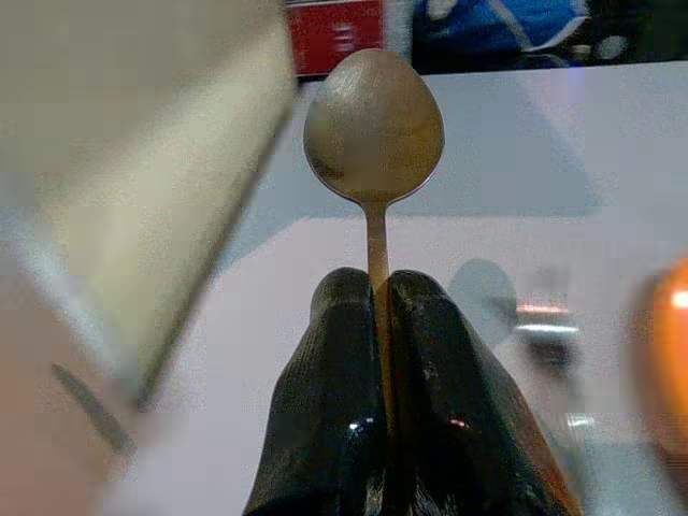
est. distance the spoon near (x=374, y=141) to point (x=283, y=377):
8 centimetres
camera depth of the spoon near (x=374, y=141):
12 centimetres
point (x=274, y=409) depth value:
7 centimetres
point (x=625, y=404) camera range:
20 centimetres
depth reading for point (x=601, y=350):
22 centimetres
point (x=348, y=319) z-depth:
7 centimetres
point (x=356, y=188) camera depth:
12 centimetres
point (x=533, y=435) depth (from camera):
6 centimetres
